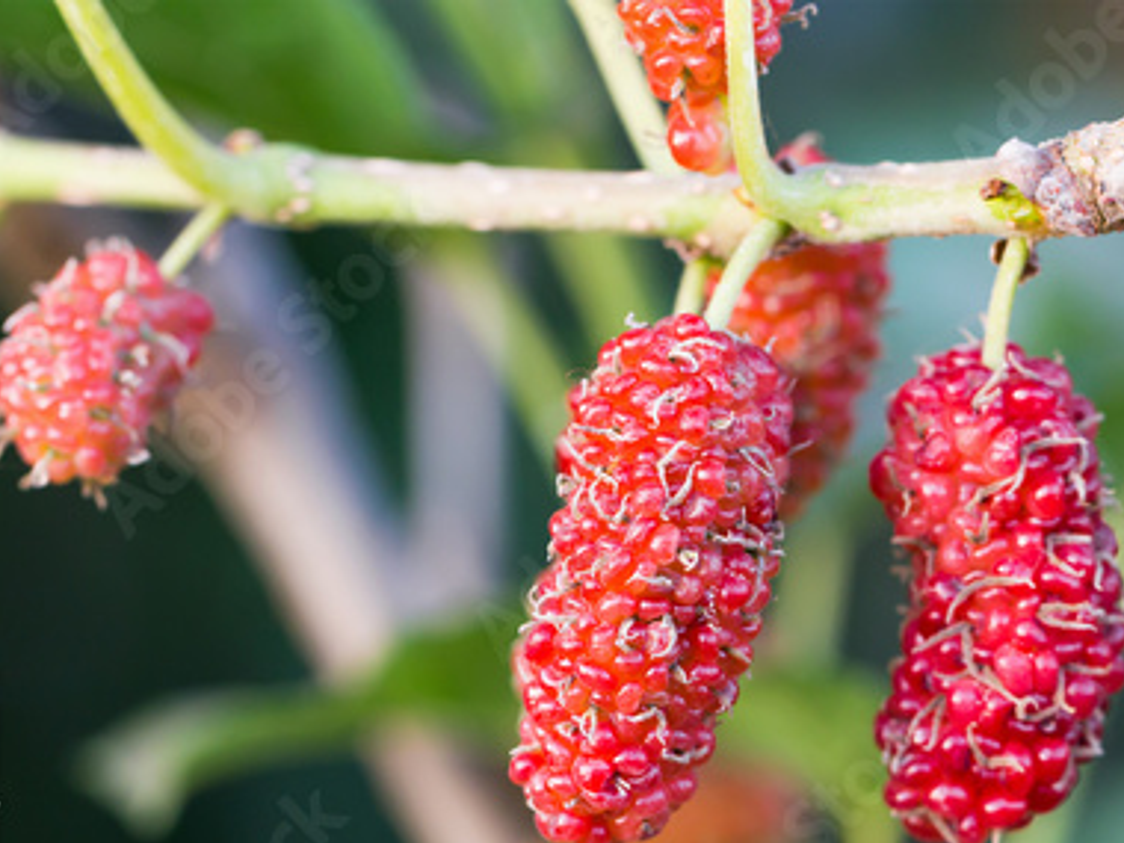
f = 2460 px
I need the actual distance from the berry stem at pixel column 1004, row 303 to the green leaf at pixel column 300, row 723, not the on-screen one. approx. 0.099m
which of the green leaf at pixel column 300, row 723 and the berry stem at pixel column 1004, row 303 does the camera see from farther away the green leaf
